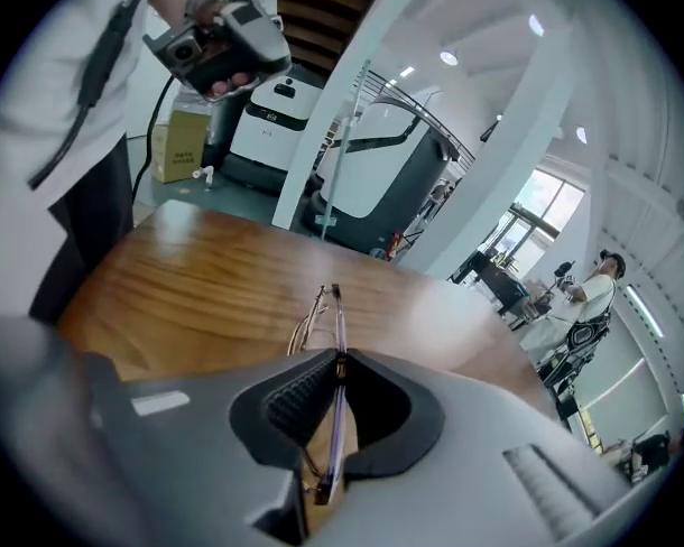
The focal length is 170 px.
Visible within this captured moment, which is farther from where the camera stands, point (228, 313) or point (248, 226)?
point (248, 226)

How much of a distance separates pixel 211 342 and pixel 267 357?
4.7cm

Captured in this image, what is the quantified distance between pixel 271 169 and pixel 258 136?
0.984 feet

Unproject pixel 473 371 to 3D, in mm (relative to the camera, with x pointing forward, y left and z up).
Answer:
(217, -217, -165)

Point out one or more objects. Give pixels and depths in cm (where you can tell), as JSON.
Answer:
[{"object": "thin-framed glasses", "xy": [340, 325]}, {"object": "brown wooden table", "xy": [194, 272], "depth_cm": 14.0}]

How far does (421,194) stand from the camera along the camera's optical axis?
3.361 feet

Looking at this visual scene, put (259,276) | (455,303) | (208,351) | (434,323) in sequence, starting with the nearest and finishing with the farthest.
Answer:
(208,351), (259,276), (434,323), (455,303)

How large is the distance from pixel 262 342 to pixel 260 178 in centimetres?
148.3

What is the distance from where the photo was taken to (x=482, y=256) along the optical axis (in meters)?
1.07

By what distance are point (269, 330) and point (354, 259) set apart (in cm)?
19.2

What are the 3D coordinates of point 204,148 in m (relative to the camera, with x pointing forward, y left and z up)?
(0.975, 1.167, 1.042)

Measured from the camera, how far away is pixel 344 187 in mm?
1022

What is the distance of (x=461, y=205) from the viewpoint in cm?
75.9

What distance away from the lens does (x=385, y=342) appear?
19.0cm

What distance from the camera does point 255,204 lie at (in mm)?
1107

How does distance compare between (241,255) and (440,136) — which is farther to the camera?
(440,136)

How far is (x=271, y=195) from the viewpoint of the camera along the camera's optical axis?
4.356 feet

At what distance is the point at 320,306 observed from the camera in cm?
19.0
